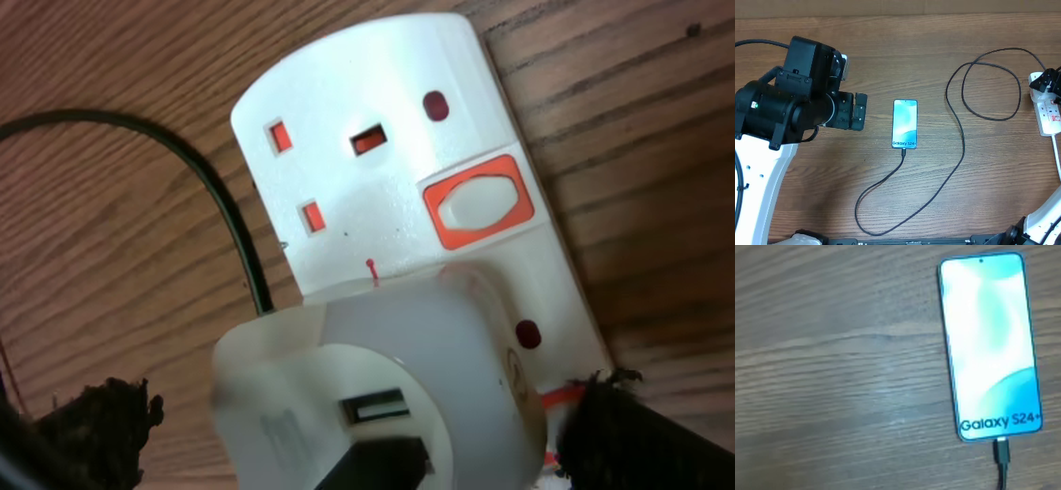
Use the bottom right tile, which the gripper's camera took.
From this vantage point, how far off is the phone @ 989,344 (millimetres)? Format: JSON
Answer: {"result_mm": 397}
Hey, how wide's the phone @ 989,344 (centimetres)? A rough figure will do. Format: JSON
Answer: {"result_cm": 8}
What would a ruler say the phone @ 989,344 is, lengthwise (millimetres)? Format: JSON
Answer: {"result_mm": 159}
